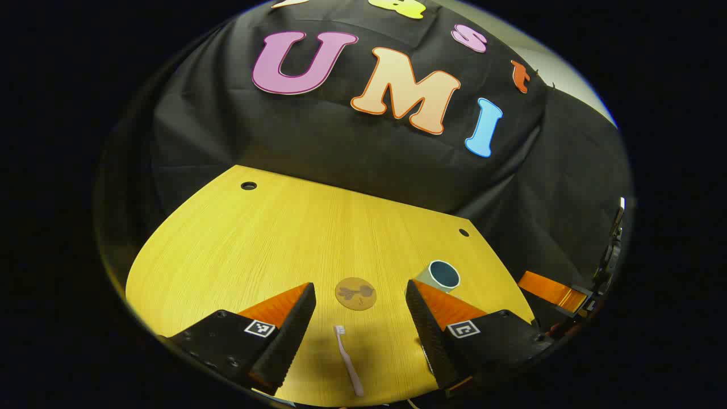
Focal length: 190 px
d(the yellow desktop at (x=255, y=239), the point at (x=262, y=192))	22 centimeters
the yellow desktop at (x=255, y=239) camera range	35 centimeters
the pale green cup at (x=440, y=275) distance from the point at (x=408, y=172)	49 centimeters
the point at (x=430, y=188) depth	75 centimeters
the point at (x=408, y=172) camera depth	70 centimeters
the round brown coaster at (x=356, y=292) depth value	32 centimeters
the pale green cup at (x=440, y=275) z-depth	32 centimeters
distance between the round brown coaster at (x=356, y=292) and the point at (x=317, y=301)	8 centimeters
